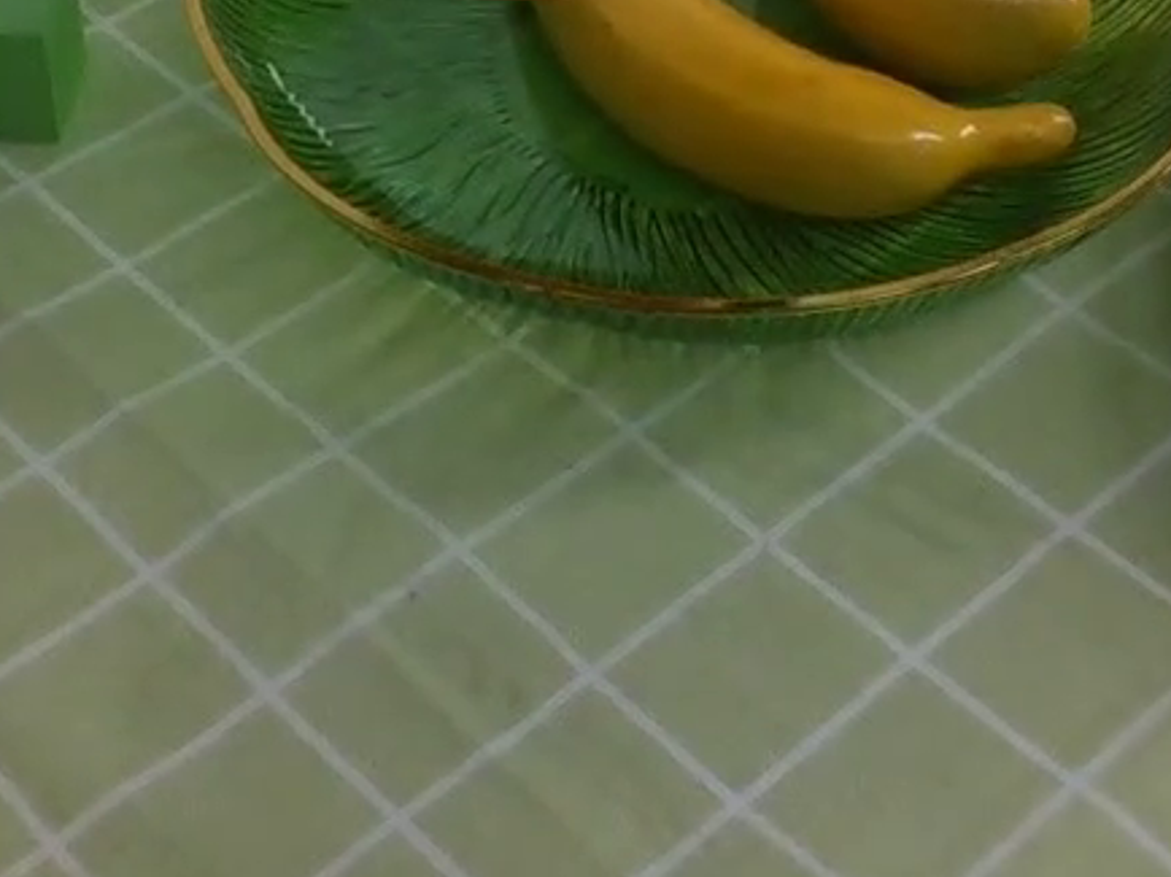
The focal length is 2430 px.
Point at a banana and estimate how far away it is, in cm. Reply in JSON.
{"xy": [783, 125], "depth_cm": 51.3}
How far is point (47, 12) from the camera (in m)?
0.537
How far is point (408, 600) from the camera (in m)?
0.452
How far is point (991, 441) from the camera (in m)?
0.481
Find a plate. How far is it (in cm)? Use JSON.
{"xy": [424, 125], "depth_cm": 55.2}
